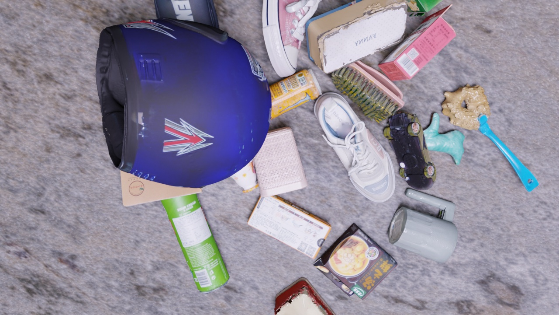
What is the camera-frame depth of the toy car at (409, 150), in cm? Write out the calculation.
Edges: (396, 113), (427, 189)
Physical size across the line of sight ≈ 15.7 cm
Size in pixels = √((427 − 396)² + (189 − 113)²) = 82 px
Focal length ≈ 400 px
Distance = focal length × physical size / size in pixels = 400 × 15.7 / 82 = 76.6 cm
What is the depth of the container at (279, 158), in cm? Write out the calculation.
Edges: (270, 130), (285, 192)
Physical size across the line of sight ≈ 12.0 cm
Size in pixels = √((285 − 270)² + (192 − 130)²) = 64 px
Distance = focal length × physical size / size in pixels = 400 × 12.0 / 64 = 75.0 cm
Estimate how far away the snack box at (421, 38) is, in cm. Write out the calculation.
Edges: (382, 71), (451, 5)
Physical size across the line of sight ≈ 16.6 cm
Size in pixels = √((451 − 382)² + (71 − 5)²) = 95 px
Distance = focal length × physical size / size in pixels = 400 × 16.6 / 95 = 69.9 cm
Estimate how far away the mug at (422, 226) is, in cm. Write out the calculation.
Edges: (393, 215), (457, 238)
Physical size across the line of sight ≈ 13.4 cm
Size in pixels = √((457 − 393)² + (238 − 215)²) = 68 px
Distance = focal length × physical size / size in pixels = 400 × 13.4 / 68 = 78.8 cm
